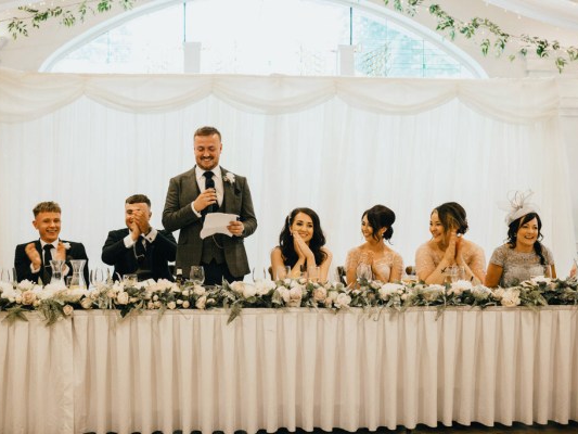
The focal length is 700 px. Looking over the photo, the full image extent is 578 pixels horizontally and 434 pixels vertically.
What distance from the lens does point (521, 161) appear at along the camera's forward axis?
6742mm

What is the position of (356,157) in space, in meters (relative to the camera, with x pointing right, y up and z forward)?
(0.65, 0.57, 6.69)

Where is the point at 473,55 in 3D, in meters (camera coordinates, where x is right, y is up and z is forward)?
(2.02, 1.76, 7.62)

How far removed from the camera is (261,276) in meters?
6.79

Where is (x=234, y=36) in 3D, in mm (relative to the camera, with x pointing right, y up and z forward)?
(-584, 1945, 7508)

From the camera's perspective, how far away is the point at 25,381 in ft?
11.3

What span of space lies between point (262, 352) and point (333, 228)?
3134 millimetres

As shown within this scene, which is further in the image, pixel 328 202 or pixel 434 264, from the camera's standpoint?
pixel 328 202

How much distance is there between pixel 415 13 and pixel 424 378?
196 inches

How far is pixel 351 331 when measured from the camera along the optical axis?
3.56 metres

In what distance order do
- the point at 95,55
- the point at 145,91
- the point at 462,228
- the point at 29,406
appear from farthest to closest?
1. the point at 95,55
2. the point at 145,91
3. the point at 462,228
4. the point at 29,406

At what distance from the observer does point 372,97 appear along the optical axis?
21.3 ft

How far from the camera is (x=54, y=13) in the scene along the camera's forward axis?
715 cm

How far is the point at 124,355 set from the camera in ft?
11.4

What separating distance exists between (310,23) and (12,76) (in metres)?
3.18

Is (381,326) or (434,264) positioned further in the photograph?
(434,264)

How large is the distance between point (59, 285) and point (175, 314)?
61 centimetres

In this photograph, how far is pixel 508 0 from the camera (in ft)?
19.3

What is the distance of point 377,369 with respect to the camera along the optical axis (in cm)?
361

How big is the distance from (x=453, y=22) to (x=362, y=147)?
189 centimetres

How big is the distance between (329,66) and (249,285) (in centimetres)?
451

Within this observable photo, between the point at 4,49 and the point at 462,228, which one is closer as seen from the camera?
the point at 462,228

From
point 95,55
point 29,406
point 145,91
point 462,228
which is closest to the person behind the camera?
point 29,406
